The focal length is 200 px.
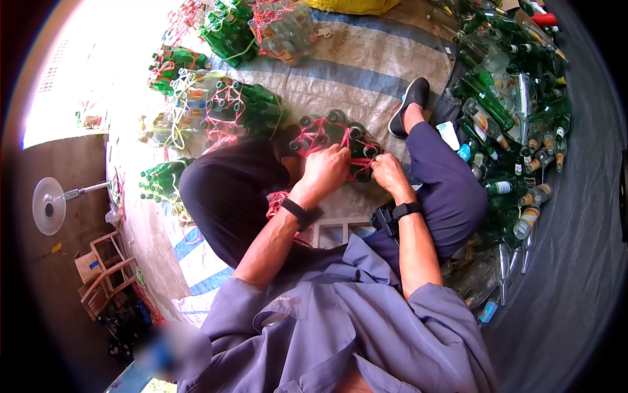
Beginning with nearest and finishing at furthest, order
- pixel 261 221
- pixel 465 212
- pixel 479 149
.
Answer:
pixel 465 212
pixel 261 221
pixel 479 149

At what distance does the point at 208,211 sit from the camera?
319 mm

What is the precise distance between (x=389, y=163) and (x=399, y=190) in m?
0.069

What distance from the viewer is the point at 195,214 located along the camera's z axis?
0.324 metres

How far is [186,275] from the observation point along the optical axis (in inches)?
40.47

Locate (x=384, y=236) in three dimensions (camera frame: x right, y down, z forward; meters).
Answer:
(0.130, 0.089, 0.440)

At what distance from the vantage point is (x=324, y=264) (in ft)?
1.339

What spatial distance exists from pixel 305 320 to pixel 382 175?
0.317 m

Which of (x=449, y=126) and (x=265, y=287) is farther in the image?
(x=449, y=126)

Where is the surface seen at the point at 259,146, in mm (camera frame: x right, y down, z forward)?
(-199, -147, 559)

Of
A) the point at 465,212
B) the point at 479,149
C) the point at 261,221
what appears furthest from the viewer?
the point at 479,149

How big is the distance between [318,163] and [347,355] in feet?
1.138

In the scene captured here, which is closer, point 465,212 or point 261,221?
point 465,212

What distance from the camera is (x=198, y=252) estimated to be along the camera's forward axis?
3.138 ft

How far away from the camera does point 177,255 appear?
100.3 cm

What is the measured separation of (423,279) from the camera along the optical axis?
301mm

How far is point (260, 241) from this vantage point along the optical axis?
1.155 feet

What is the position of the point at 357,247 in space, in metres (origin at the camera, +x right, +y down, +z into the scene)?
(0.059, 0.101, 0.395)

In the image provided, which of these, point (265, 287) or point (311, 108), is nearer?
point (265, 287)

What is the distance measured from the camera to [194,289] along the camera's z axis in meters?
1.039

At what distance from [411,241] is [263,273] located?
278mm

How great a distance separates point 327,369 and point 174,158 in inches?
45.06

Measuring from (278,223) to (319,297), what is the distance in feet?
0.510
